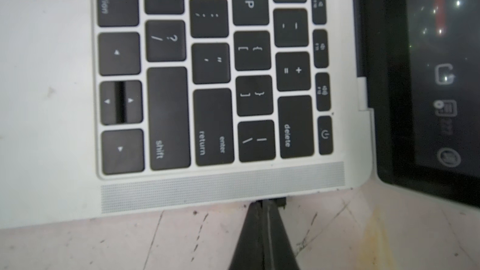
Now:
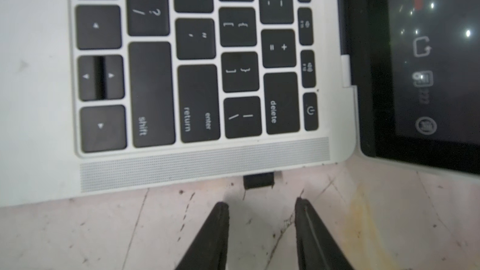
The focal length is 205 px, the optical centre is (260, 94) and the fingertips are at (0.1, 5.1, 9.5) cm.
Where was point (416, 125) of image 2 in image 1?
[437, 155]
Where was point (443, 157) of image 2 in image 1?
[467, 192]
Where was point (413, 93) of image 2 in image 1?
[434, 121]
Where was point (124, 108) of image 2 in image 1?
[142, 132]
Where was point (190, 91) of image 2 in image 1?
[205, 115]
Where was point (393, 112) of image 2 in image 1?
[412, 140]
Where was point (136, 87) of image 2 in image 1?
[154, 112]
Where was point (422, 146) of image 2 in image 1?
[444, 178]
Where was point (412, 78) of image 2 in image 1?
[434, 106]
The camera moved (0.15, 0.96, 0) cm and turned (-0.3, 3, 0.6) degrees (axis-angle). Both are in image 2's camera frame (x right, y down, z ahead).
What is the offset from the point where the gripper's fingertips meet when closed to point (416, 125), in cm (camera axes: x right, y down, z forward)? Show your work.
Same point in image 1: (437, 155)
Lens distortion: small
With the camera's turn undone = (437, 155) rotated by (0.3, -3, -0.6) degrees = (419, 150)
Shift in y = 150 − 125 = 25 px
Pixels from centre = 150 − 94 = 56 px
Depth = (focal length × move down − pixels from centre × move ahead) / shift = (205 × 0.96 − 56 × 0) / 25 = (196.8 − 0) / 25 = 196.8 / 25 = 7.9 cm
Right of the camera = (x − centre x) × depth / focal length = (416 − 260) × 7.9 / 205 = 6.0 cm
Down from the camera = (y − centre y) × depth / focal length = (125 − 94) × 7.9 / 205 = 1.2 cm
Offset = (right, down, depth) − fingertips = (6.0, 1.2, 7.9) − (0.1, 5.1, 9.5) = (5.9, -3.9, -1.6) cm
Between the fingers? no
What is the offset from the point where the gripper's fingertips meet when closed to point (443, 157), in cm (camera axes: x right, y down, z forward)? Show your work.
Same point in image 1: (467, 192)
Lens distortion: small
With the camera's turn undone = (467, 192) rotated by (0.3, -3, -0.6) degrees = (447, 184)
Shift in y = 184 − 157 = 27 px
Pixels from centre = 184 − 94 = 90 px
Depth = (focal length × move down − pixels from centre × move ahead) / shift = (205 × 0.96 − 90 × 0) / 27 = (196.8 − 0) / 27 = 196.8 / 27 = 7.3 cm
Right of the camera = (x − centre x) × depth / focal length = (443 − 260) × 7.3 / 205 = 6.5 cm
Down from the camera = (y − centre y) × depth / focal length = (157 − 94) × 7.3 / 205 = 2.2 cm
Offset = (right, down, depth) − fingertips = (6.5, 2.2, 7.3) − (0.1, 5.1, 9.5) = (6.4, -2.9, -2.2) cm
Between the fingers? no
